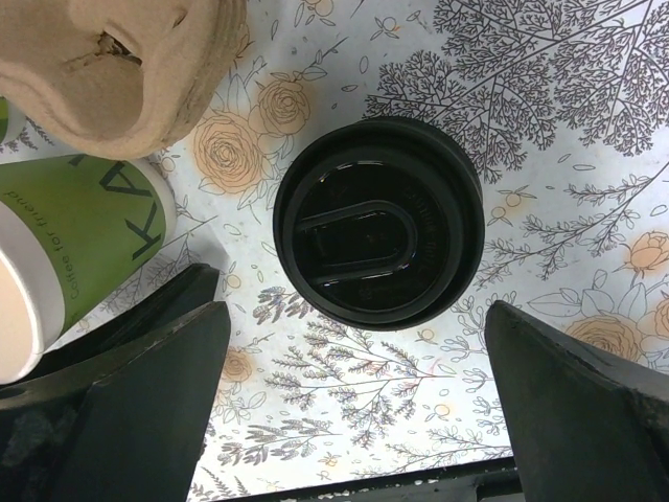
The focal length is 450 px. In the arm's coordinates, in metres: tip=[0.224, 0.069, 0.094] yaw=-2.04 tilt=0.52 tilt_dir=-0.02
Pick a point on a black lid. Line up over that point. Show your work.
Black lid: at (379, 224)
Where the gripper would land: (377, 266)
Gap right in the picture ≈ 0.000 m
Gap up in the picture ≈ 0.017 m
Picture right, in the arm's axes = (cos(yaw), sin(yaw)) = (cos(-2.04), sin(-2.04)) = (-0.452, -0.892)
Picture up, in the arm's axes = (-sin(yaw), cos(yaw)) = (0.892, -0.452)
Move = gap right * picture right + gap up * picture up = 0.000 * (-0.452, -0.892) + 0.017 * (0.892, -0.452) = (0.015, -0.008) m
Target = tip + move = (0.224, 0.069) + (0.015, -0.008) = (0.239, 0.061) m
Length of the move = sqrt(0.015^2 + (-0.008)^2) = 0.017 m
Lined up already (within 0.02 m)? 0.017 < 0.02, so yes
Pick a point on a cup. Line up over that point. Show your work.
Cup: at (41, 230)
Where the gripper would land: (377, 266)
Gap right in the picture ≈ -0.128 m
Gap up in the picture ≈ 0.016 m
Picture right, in the arm's axes = (cos(yaw), sin(yaw)) = (cos(-2.04), sin(-2.04)) = (-0.452, -0.892)
Picture up, in the arm's axes = (-sin(yaw), cos(yaw)) = (0.892, -0.452)
Move = gap right * picture right + gap up * picture up = -0.128 * (-0.452, -0.892) + 0.016 * (0.892, -0.452) = (0.072, 0.107) m
Target = tip + move = (0.224, 0.069) + (0.072, 0.107) = (0.296, 0.176) m
Length of the move = sqrt(0.072^2 + 0.107^2) = 0.129 m
Lined up already (within 0.02 m)? 0.129 >= 0.02, so no
